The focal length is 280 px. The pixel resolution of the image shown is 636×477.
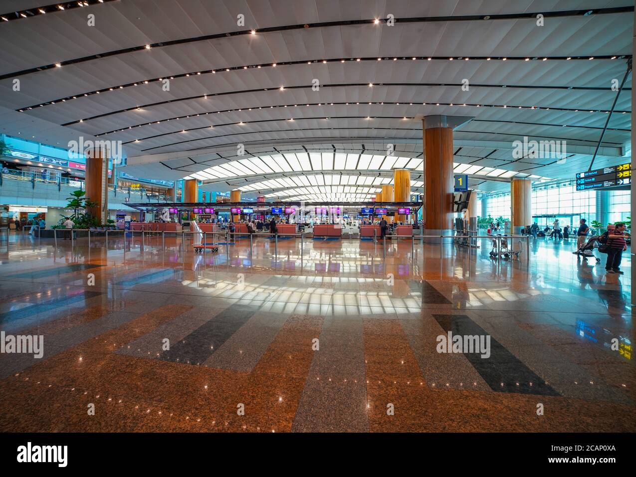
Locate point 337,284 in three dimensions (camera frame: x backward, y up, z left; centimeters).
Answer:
(-598, -99, -42)

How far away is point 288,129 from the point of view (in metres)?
20.2

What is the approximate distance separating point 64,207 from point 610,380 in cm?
4981

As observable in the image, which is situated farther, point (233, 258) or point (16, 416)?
point (233, 258)

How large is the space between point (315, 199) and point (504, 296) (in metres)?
75.3

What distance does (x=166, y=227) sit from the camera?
24.4m

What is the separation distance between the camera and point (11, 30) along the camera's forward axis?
926cm

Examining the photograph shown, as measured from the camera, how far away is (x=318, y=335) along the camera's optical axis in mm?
3322

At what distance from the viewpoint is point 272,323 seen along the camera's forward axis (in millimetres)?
3704

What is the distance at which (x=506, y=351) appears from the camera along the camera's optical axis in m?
2.92

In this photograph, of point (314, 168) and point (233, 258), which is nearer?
point (233, 258)

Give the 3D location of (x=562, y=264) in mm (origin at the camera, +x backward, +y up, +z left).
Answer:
(-9397, -862, -8161)

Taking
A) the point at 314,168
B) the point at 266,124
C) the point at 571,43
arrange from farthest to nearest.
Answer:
the point at 314,168 → the point at 266,124 → the point at 571,43

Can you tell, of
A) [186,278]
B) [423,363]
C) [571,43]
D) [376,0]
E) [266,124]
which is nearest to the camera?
[423,363]

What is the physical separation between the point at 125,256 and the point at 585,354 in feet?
40.4

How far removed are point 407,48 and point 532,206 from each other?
44516 millimetres

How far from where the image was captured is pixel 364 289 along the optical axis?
559 cm

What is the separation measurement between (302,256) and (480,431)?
8.92 m

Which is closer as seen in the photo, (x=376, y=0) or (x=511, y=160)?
(x=376, y=0)

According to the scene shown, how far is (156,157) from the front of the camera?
85.6 feet

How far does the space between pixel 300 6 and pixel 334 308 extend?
9121 mm

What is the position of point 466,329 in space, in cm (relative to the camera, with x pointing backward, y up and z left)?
(-356, -115, -187)

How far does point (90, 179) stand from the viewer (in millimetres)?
22475
